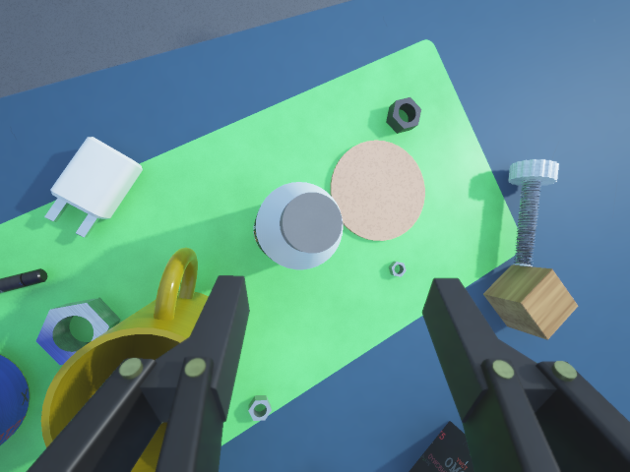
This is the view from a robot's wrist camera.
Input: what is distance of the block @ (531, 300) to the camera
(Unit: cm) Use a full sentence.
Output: The distance between the lens and the block @ (531, 300) is 26.6 cm.
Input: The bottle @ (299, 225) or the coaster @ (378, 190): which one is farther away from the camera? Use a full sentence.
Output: When the bottle @ (299, 225) and the coaster @ (378, 190) are compared by camera distance, the farther is the coaster.
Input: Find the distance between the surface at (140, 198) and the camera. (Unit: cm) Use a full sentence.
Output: The distance from the camera to the surface at (140, 198) is 24.1 cm.
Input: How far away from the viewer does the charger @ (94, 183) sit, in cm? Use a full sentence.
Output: The estimated depth of the charger @ (94, 183) from the camera is 21.5 cm.
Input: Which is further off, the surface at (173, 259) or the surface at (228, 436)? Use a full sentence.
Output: Of the surface at (173, 259) and the surface at (228, 436), the one sitting further away is the surface at (228, 436).
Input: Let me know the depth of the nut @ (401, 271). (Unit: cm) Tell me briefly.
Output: The nut @ (401, 271) is at a depth of 28.3 cm.
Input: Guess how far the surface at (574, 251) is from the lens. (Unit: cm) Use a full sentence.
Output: Looking through the camera, the surface at (574, 251) is about 33.2 cm away.
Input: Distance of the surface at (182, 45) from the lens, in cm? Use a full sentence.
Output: The range from the camera to the surface at (182, 45) is 107.5 cm.
